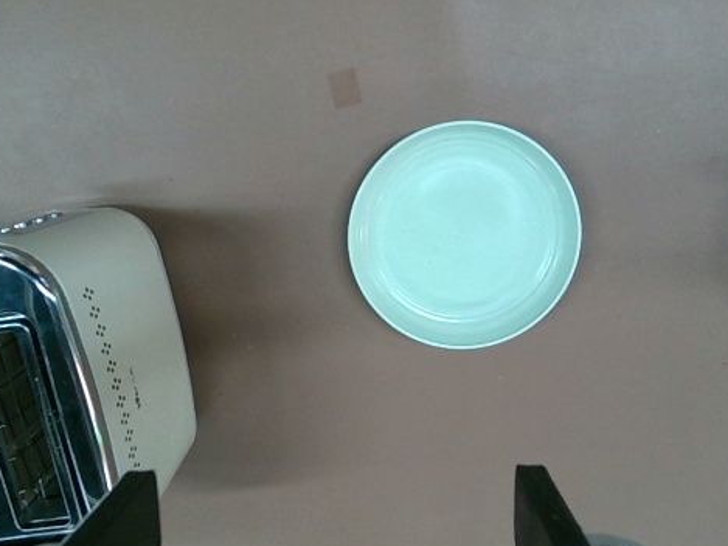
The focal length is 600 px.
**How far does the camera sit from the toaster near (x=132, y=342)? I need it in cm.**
44.2 cm from the camera.

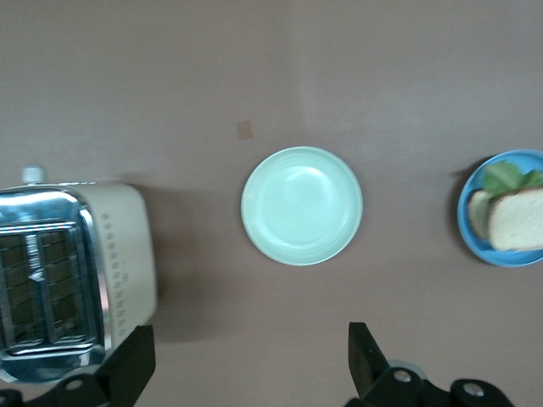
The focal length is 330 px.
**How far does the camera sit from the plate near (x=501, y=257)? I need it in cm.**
56.7 cm from the camera.

